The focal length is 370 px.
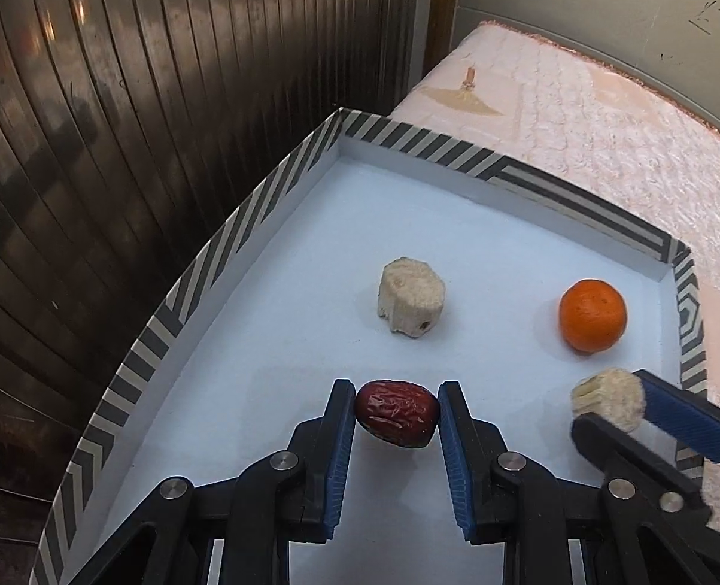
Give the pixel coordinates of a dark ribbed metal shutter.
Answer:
(70,153)

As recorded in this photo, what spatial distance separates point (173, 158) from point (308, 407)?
0.749 ft

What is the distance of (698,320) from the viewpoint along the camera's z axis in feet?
0.408

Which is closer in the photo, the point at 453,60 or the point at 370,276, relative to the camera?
the point at 370,276

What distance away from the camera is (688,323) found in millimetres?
132

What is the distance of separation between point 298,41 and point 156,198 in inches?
8.68

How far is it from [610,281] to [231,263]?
20.1 centimetres

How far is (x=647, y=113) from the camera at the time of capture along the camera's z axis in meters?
0.320

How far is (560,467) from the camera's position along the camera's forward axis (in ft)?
0.409

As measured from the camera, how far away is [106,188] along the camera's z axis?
7.98 inches

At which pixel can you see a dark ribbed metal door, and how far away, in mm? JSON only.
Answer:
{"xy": [99, 153], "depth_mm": 185}

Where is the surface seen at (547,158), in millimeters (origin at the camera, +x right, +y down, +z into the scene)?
(136, -100, 235)

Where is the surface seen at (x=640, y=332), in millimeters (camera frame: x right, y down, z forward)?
(152, 21, 158)

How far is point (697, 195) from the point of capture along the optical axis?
23.6cm

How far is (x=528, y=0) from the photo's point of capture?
0.477 m

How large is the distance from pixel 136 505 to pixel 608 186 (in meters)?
0.344

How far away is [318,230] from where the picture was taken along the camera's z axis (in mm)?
190

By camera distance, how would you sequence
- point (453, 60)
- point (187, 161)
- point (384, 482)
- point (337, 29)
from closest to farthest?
point (384, 482) → point (187, 161) → point (453, 60) → point (337, 29)

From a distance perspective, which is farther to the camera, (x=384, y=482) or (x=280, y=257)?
(x=280, y=257)
